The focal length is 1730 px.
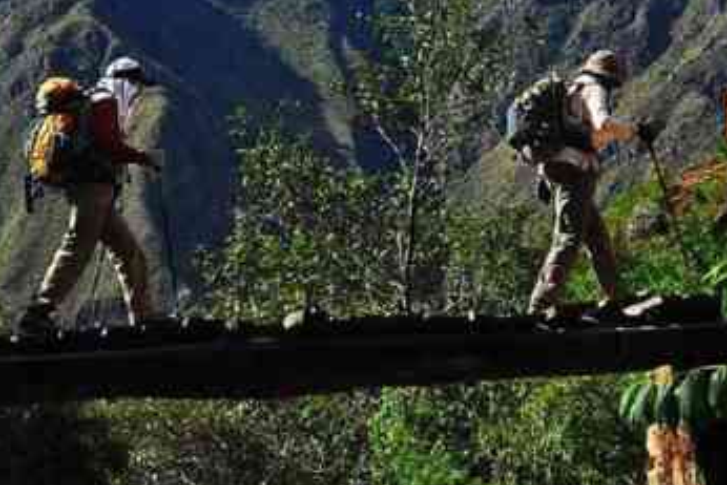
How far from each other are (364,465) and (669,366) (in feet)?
56.9

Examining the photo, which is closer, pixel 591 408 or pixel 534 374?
pixel 534 374

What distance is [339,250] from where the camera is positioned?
37144 millimetres

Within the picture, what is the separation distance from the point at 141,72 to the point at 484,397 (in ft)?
44.0

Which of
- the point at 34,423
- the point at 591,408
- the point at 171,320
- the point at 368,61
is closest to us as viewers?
the point at 171,320

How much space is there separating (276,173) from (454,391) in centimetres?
1492

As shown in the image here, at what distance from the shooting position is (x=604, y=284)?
12.9m

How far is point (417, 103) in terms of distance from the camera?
34.8m

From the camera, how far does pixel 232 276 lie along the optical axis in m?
40.4

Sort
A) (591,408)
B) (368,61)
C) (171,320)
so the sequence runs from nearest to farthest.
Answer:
(171,320)
(591,408)
(368,61)

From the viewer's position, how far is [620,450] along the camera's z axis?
70.1 ft

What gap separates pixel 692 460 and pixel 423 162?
65.8 ft

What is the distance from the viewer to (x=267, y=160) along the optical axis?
39.4 m

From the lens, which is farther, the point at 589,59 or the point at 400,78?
the point at 400,78

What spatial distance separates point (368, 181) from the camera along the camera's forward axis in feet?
126

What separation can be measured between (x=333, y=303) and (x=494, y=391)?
11654 millimetres

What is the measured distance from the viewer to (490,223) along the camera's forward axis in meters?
39.7

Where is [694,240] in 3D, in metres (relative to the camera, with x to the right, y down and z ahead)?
(5.15, -0.04, 27.32)

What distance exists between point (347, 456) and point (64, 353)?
22240 millimetres

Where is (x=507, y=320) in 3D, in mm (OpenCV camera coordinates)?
(932, 501, 11367)

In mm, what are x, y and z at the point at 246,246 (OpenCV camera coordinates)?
(-2534, 90, 37574)

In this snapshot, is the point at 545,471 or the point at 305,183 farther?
the point at 305,183

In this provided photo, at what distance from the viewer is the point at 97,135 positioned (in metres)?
11.4
